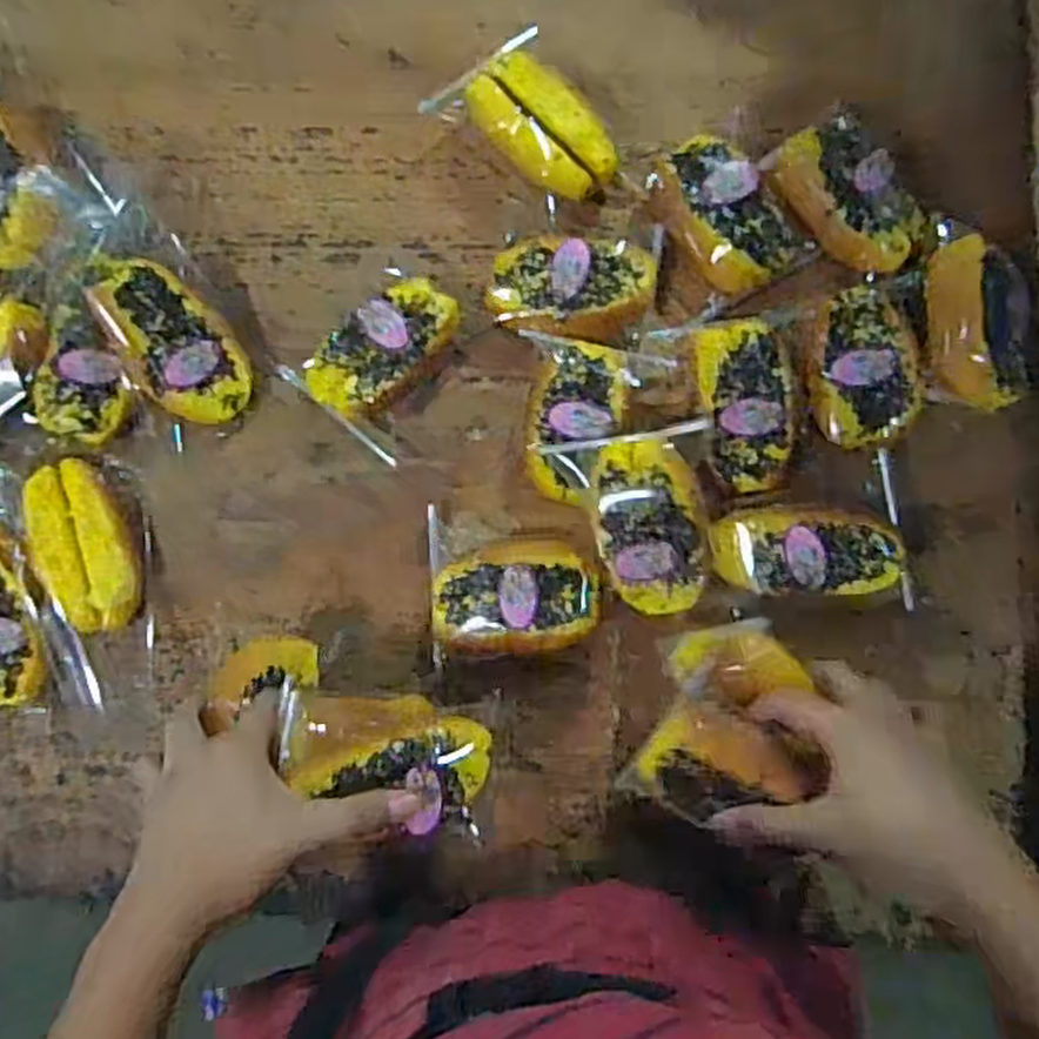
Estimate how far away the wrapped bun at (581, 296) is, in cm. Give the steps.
Endpoints: (491, 274), (654, 297)
True span ≈ 11.8 cm
Span in the image = √((654 - 491)² + (297 - 274)²) = 165 px
Focal length ≈ 890 px
Depth = focal length · true span / span in the image = 890 · 11.8 / 165 = 63.6 cm
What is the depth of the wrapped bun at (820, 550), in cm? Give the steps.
Endpoints: (710, 549), (905, 552)
True span ≈ 13.2 cm
Span in the image = √((905 - 710)² + (552 - 549)²) = 195 px
Depth = focal length · true span / span in the image = 890 · 13.2 / 195 = 60.2 cm
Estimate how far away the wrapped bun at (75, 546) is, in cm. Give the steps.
Endpoints: (52, 463), (109, 631)
True span ≈ 12.6 cm
Span in the image = √((109 - 52)² + (631 - 463)²) = 177 px
Depth = focal length · true span / span in the image = 890 · 12.6 / 177 = 63.4 cm
